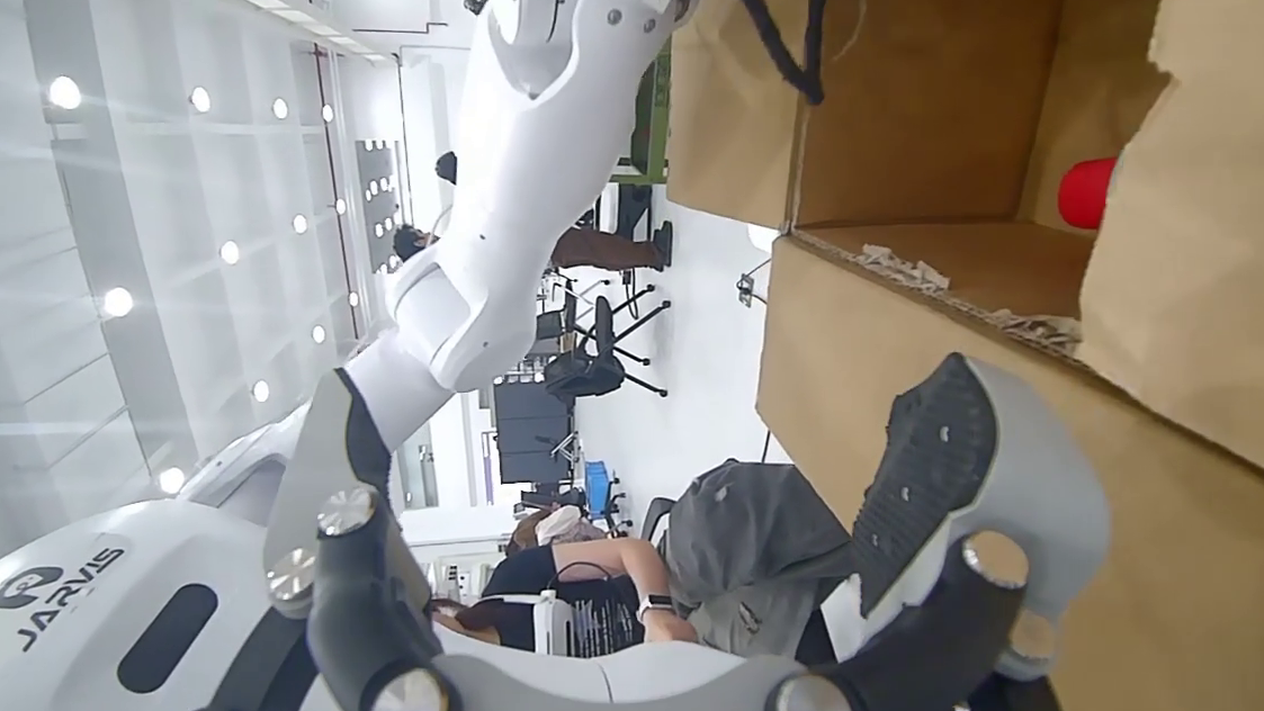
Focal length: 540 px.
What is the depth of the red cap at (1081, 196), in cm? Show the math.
Real size ≈ 3.1 cm
Edges: (1074, 228), (1090, 160)
Size in pixels = sqrt((1090 - 1074)^2 + (228 - 160)^2) = 70 px
Distance from the camera = focal length * real size / size in pixels = 540 * 3.1 / 70 = 23.9 cm
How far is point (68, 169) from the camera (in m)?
3.342
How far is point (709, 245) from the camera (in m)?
2.560
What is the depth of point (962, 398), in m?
0.084
